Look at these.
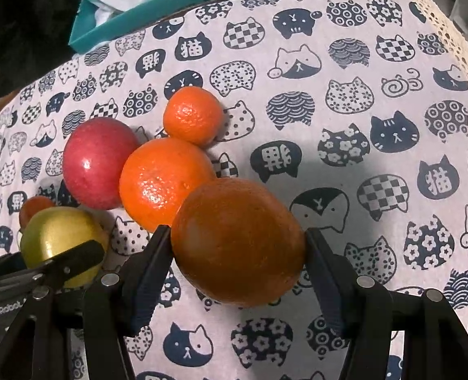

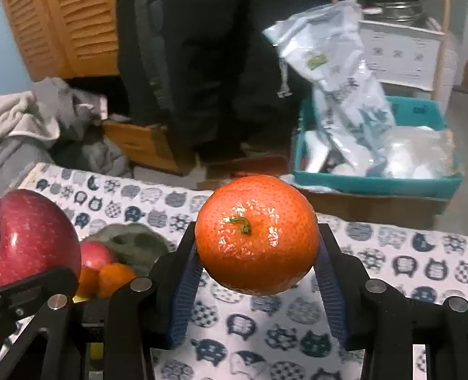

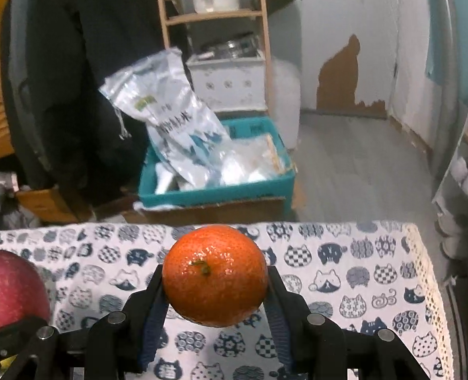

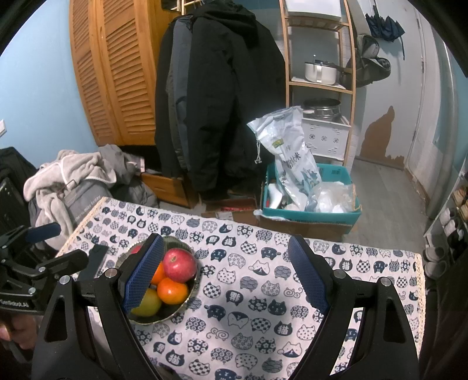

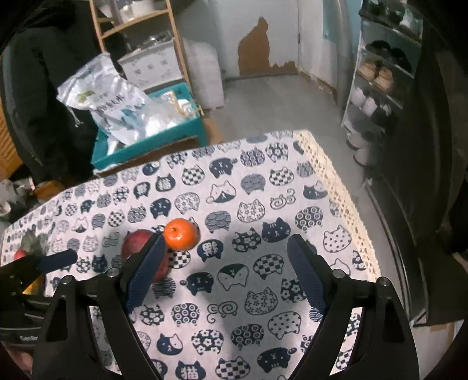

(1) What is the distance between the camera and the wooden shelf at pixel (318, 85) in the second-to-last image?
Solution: Maybe 563 mm.
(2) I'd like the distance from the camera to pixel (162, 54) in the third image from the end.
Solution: That's 519 mm.
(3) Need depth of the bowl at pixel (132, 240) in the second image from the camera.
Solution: I'd estimate 476 mm.
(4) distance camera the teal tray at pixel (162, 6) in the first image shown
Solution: I'd estimate 319 mm.
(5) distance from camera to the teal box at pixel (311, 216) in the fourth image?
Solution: 524 mm or so.
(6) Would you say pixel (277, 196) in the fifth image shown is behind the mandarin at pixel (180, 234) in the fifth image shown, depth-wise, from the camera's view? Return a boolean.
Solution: true
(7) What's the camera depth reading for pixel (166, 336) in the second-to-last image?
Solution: The camera is 270 mm from pixel (166, 336) in the second-to-last image.
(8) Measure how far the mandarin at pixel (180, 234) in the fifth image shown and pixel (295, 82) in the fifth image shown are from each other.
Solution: Estimated: 1552 mm.
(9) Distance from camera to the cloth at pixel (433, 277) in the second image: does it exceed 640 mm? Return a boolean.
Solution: false
